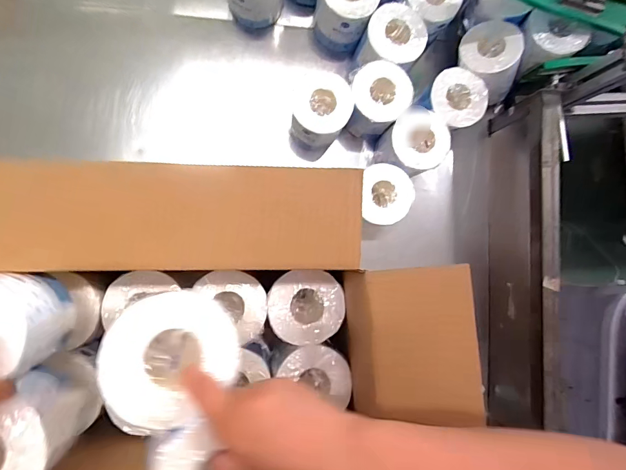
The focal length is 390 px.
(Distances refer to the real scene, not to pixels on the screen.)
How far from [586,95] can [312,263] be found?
0.593 meters

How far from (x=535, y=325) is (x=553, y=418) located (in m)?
0.143

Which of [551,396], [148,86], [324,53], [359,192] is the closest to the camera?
[359,192]

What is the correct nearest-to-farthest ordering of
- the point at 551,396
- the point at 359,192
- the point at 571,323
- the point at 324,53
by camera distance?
the point at 359,192 < the point at 551,396 < the point at 324,53 < the point at 571,323

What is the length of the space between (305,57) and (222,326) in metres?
0.630

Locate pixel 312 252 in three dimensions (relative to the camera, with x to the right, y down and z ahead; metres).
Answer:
(0.000, 0.019, 0.412)

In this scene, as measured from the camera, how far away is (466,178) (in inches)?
30.48

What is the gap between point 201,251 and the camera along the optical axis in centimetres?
43.2

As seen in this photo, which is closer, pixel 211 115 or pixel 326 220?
pixel 326 220

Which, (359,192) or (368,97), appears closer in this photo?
(359,192)

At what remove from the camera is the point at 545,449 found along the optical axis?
247mm

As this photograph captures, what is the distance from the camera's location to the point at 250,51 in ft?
2.387

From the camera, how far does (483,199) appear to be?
0.767m

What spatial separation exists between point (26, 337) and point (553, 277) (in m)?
0.678

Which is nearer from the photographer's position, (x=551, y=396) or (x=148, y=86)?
(x=551, y=396)

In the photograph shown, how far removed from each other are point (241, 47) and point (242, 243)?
0.461 metres

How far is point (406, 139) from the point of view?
2.095 ft

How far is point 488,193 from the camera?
0.765m

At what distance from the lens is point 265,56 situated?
74.2 cm

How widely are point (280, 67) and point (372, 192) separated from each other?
0.299 m

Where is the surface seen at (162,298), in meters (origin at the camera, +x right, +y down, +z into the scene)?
(-0.115, 0.049, 0.300)

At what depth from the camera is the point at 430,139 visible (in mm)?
640

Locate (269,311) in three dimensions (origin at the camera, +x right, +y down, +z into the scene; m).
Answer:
(-0.054, 0.096, 0.490)
